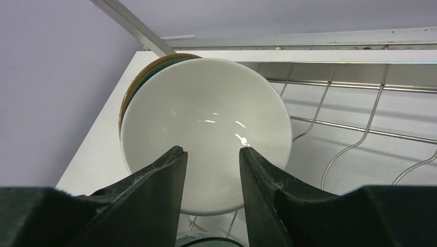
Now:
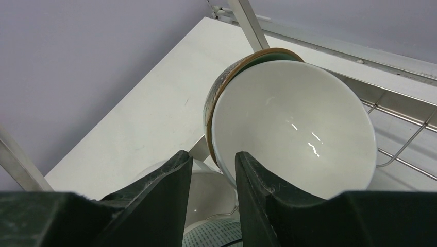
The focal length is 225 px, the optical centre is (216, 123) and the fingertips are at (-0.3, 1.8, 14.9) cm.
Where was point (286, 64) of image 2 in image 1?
[188, 64]
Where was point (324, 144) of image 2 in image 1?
[249, 129]
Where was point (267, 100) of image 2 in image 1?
[187, 103]
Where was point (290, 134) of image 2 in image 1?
[218, 129]
